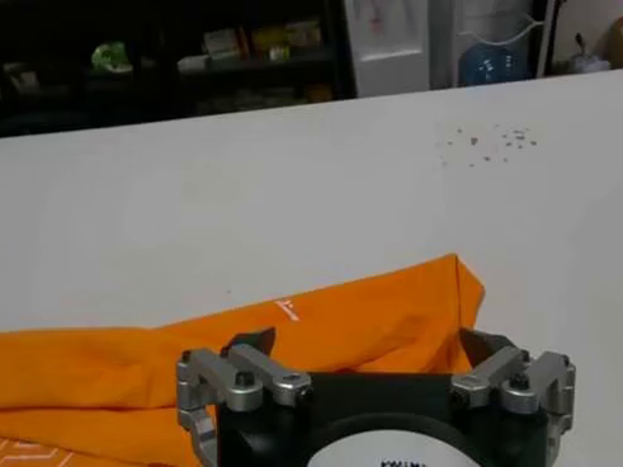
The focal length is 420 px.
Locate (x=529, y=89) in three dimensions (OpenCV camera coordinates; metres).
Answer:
(0.312, -0.206, 0.566)

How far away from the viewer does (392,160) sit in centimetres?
51.2

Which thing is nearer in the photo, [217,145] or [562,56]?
[217,145]

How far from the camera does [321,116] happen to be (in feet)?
2.077

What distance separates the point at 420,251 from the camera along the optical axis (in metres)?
0.393

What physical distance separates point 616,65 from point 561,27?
0.291 metres

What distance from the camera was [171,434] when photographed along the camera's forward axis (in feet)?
1.021

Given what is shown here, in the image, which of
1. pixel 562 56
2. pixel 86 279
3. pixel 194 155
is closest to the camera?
pixel 86 279

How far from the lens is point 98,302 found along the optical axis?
0.442 m

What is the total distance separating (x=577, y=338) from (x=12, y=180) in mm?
791

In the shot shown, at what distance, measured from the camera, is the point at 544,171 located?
1.432 ft

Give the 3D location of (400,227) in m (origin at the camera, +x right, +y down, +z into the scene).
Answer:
(0.092, -0.006, 0.422)

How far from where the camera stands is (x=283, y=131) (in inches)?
24.58

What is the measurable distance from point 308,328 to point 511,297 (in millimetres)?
174

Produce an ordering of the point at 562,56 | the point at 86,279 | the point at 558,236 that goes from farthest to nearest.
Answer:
1. the point at 562,56
2. the point at 86,279
3. the point at 558,236

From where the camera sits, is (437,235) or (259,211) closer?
(437,235)

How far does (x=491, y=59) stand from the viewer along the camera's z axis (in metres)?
1.613

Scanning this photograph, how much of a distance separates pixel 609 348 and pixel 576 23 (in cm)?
201.5

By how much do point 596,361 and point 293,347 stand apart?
0.757ft

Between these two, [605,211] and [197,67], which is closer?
[605,211]

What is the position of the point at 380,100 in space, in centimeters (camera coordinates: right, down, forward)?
(10.6, -20.4, 63.3)

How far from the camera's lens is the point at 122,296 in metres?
0.442

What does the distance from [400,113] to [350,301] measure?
336mm
